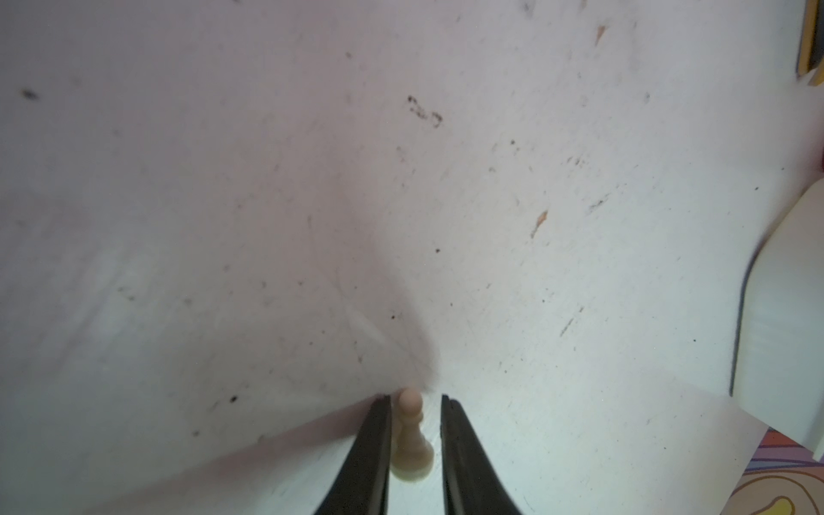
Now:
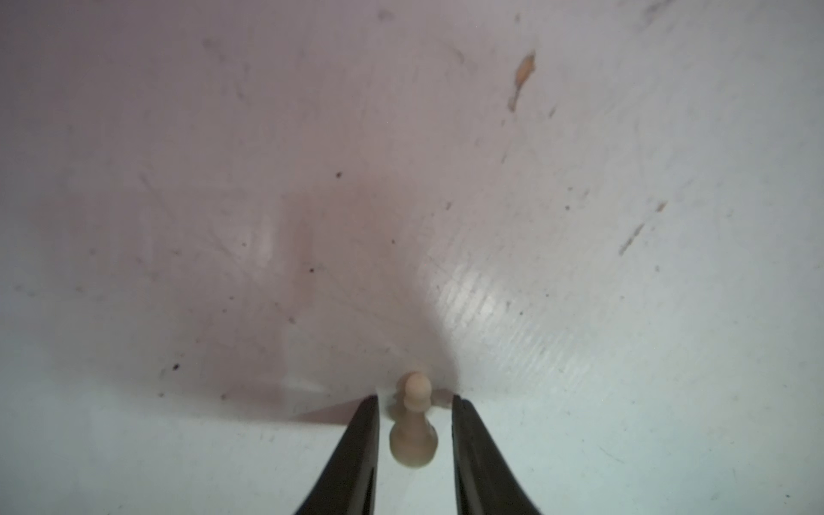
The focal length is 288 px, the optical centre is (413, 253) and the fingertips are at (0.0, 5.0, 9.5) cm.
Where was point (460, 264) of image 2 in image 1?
[482, 328]
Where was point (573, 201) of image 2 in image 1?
[546, 297]
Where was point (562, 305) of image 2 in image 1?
[527, 369]
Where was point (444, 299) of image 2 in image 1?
[466, 354]
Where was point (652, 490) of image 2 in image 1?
out of view
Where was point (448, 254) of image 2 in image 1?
[478, 320]
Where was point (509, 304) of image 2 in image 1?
[500, 364]
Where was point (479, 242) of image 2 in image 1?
[497, 314]
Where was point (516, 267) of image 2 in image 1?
[511, 336]
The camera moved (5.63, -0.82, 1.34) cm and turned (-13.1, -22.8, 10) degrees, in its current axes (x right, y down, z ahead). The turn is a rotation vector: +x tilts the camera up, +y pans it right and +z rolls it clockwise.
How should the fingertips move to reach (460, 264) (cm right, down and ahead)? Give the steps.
In image 1: (482, 328)
Lens distortion: small
With the camera's turn undone = (482, 328) rotated by (13.1, 22.8, -10) degrees = (629, 242)
Shift in x = 629 - 460 = 169 px
Pixels from centre = 629 - 413 = 216 px
Depth = (focal length · move right - pixels from centre · move ahead) / shift = (288 · 5.63 - 216 · 1.34) / 169 = (1621.44 - 289.44) / 169 = 1332 / 169 = 7.9 cm
Right of the camera = (x - centre x) · depth / focal length = (460 - 413) · 7.9 / 288 = 1.3 cm
Down from the camera = (y - centre y) · depth / focal length = (264 - 253) · 7.9 / 288 = 0.3 cm
From the fingertips = (right, down, depth) - fingertips = (1.3, 0.3, 7.9) - (0.0, 5.0, 9.5) = (1.3, -4.7, -1.6) cm
Is that point where the fingertips would close? no
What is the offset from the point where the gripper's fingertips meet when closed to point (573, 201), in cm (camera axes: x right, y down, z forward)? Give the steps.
In image 1: (546, 297)
Lens distortion: small
With the camera's turn undone = (546, 297) rotated by (13.1, 22.8, -10) degrees = (730, 189)
Shift in x = 730 - 573 = 157 px
Pixels from centre = 730 - 413 = 317 px
Depth = (focal length · move right - pixels from centre · move ahead) / shift = (288 · 5.63 - 317 · 1.34) / 157 = (1621.44 - 424.78) / 157 = 1196.66 / 157 = 7.6 cm
Right of the camera = (x - centre x) · depth / focal length = (573 - 413) · 7.6 / 288 = 4.2 cm
Down from the camera = (y - centre y) · depth / focal length = (201 - 253) · 7.6 / 288 = -1.4 cm
From the fingertips = (right, down, depth) - fingertips = (4.2, -1.4, 7.6) - (0.0, 5.0, 9.5) = (4.2, -6.4, -1.9) cm
Is that point where the fingertips would close? no
